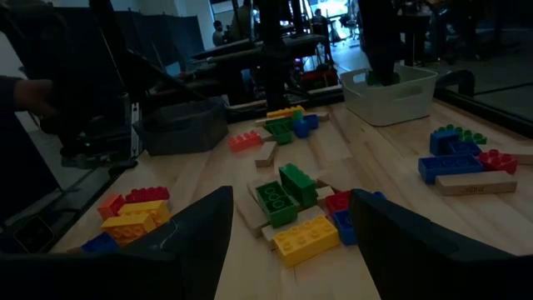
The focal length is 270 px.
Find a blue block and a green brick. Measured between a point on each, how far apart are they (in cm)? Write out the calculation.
Blue block: pixel (341, 216), depth ≈ 29.9 cm
Green brick: pixel (278, 207), depth ≈ 31.0 cm
Gap in the image plane ≈ 7.0 cm
Depth gap = 31.0 − 29.9 = 1.1 cm
Total distance = √(gap in the image plane² + depth gap²) = √(7.0² + 1.1²) = 7.1 cm
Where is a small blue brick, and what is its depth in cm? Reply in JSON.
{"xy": [460, 147], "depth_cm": 37.5}
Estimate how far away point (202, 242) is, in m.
0.071
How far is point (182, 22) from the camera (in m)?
3.627
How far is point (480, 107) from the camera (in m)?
0.493
